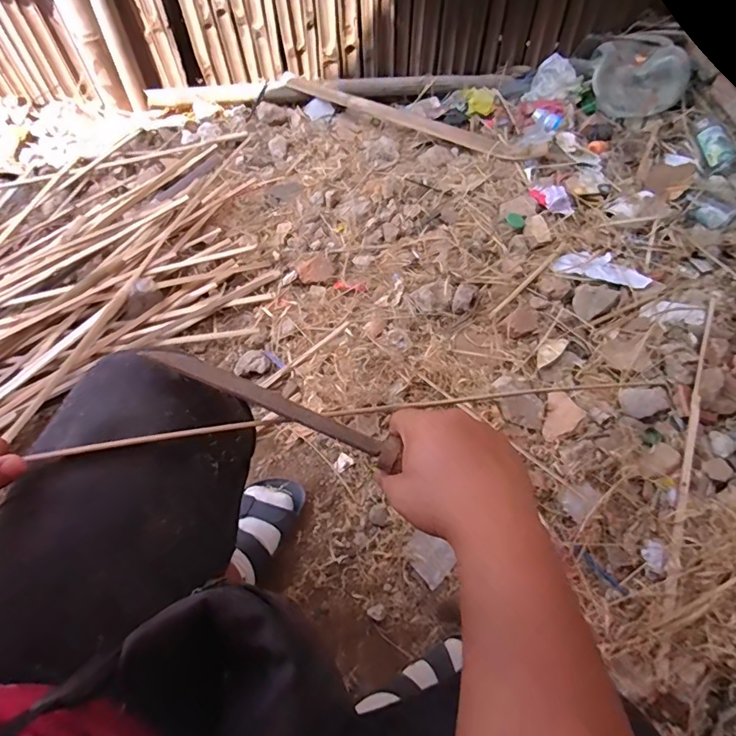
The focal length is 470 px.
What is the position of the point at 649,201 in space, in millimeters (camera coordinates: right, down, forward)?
(632, -375, 1061)

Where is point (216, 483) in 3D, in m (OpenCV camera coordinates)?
(-0.138, 0.105, 0.431)

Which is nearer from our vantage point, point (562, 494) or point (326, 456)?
point (562, 494)

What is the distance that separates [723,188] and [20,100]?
70.38 inches

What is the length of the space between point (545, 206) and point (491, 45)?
571 mm

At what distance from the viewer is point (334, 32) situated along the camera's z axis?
122.6 cm

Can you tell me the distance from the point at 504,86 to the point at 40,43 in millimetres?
1218

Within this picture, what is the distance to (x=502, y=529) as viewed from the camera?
0.280 m

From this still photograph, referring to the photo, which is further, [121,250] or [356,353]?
[121,250]

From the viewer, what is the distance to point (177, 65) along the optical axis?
1.234 metres

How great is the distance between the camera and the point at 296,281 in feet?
3.366

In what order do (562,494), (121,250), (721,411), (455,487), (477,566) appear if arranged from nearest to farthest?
(477,566) → (455,487) → (562,494) → (721,411) → (121,250)

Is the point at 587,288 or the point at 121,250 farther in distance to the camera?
the point at 121,250

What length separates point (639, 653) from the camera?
0.626 metres

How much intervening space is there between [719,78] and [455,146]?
66.6 cm

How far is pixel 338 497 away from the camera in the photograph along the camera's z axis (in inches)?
31.02

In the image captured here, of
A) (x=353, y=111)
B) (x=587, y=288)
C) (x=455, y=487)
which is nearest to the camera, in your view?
(x=455, y=487)

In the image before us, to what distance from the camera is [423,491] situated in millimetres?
331

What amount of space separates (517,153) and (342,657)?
3.709ft

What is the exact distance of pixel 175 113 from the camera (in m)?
1.235

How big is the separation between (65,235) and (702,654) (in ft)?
4.535

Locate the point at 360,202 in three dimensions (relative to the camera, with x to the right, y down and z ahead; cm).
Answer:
(-1.8, -39.4, 112.4)

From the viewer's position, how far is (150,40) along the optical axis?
117.7cm
